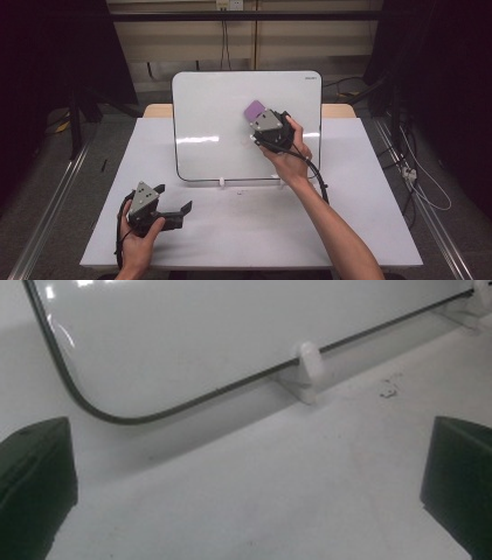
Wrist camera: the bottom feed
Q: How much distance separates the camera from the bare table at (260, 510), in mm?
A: 183 mm
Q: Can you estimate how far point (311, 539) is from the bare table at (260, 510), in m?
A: 0.025 m
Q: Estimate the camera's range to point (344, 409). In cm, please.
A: 23.5 cm
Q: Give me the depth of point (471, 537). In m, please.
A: 0.085 m
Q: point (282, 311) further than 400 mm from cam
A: No
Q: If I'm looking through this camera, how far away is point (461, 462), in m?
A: 0.086 m
